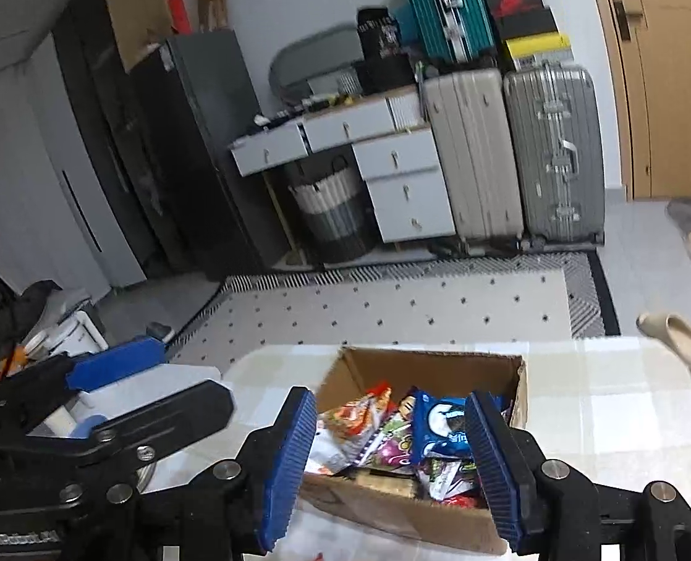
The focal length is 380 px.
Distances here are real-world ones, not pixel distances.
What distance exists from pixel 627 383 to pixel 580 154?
4.017 feet

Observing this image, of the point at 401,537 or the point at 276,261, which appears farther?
the point at 276,261

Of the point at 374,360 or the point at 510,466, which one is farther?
the point at 374,360

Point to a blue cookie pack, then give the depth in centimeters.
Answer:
[440, 424], 28.2 centimeters

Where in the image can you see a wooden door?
(682,31)

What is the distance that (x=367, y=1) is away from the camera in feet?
5.349

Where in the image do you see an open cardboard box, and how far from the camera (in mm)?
(403, 513), 260 mm

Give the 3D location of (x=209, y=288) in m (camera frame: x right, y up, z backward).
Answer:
(-0.885, -0.041, -2.356)

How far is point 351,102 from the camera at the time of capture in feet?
5.110

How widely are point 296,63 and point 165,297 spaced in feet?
5.806

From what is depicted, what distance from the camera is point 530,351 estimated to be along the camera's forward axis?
1.481ft

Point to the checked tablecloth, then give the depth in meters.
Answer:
(620,433), 0.299 meters

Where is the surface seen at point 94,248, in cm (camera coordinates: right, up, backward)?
(-234.2, 32.9, -295.8)

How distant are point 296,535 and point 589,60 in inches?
84.63

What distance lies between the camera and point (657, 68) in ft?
3.961

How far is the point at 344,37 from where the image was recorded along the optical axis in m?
1.667

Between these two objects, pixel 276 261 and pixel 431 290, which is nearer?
pixel 431 290

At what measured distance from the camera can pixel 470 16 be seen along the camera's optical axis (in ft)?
3.879

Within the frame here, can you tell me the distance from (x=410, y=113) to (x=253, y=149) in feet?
2.624

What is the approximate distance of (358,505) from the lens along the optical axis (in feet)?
0.946

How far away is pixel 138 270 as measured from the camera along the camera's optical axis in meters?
2.886
